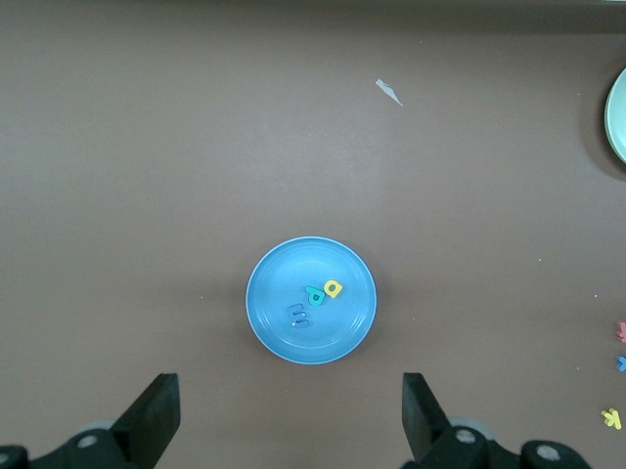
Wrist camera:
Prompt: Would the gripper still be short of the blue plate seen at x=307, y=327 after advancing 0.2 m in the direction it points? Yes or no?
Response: Yes

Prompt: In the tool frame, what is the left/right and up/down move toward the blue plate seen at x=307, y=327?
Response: 0.004 m left and 0.113 m down

